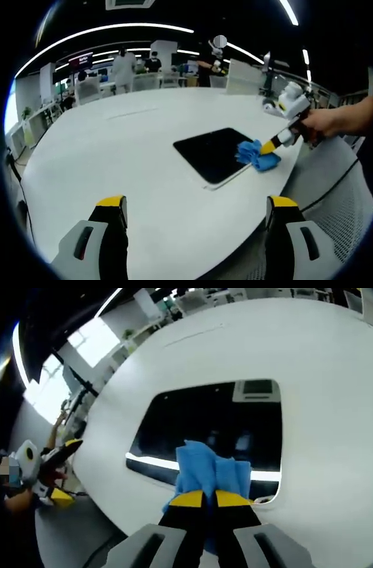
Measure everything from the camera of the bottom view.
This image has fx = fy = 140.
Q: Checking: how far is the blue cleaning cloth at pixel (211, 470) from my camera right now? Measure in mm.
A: 113 millimetres
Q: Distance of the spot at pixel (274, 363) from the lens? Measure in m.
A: 0.177 metres
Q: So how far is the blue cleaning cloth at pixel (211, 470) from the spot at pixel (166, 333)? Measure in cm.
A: 86.8 centimetres
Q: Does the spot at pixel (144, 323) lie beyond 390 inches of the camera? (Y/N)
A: N
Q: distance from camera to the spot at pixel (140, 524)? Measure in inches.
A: 5.9 inches
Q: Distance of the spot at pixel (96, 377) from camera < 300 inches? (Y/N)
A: Y
